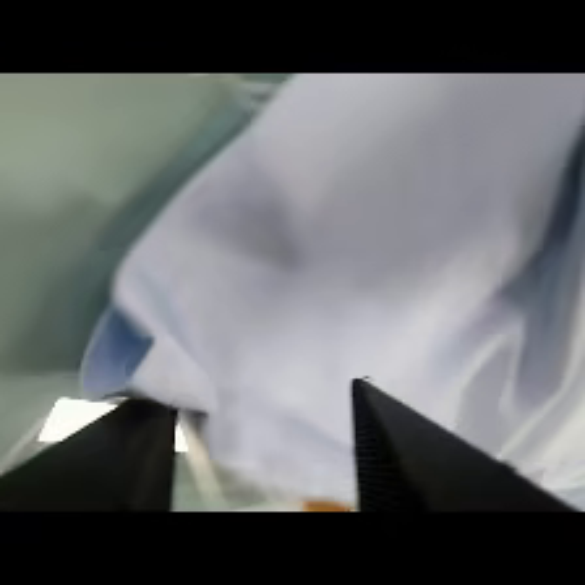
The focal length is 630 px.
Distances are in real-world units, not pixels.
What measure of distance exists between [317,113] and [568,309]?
0.562 feet

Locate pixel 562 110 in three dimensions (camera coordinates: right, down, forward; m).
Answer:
(0.102, -0.068, 0.221)

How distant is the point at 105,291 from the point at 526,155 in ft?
0.506

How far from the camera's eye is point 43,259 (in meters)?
0.150

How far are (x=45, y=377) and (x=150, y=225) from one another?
0.050 meters

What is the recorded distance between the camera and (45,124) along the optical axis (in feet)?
0.438

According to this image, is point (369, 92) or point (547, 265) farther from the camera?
point (547, 265)

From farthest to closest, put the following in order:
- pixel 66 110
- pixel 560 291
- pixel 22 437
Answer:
pixel 560 291, pixel 22 437, pixel 66 110

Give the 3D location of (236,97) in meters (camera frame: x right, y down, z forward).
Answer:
(-0.009, -0.051, 0.156)

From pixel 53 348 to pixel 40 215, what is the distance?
0.127 ft

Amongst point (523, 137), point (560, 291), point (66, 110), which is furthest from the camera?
point (560, 291)

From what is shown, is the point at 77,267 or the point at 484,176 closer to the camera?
the point at 77,267

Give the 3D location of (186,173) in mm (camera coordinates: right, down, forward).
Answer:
(-22, -33, 159)

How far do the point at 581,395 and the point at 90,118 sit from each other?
27.9 cm

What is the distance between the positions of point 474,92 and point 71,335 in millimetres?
140

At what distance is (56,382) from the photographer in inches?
6.69

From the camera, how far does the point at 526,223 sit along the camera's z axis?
0.245m

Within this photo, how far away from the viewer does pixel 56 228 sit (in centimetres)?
14.8

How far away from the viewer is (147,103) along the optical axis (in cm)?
14.2

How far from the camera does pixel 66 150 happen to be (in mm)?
138

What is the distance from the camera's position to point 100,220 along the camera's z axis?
153 millimetres

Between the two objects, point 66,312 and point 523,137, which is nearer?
point 66,312

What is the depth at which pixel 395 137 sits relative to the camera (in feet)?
0.618
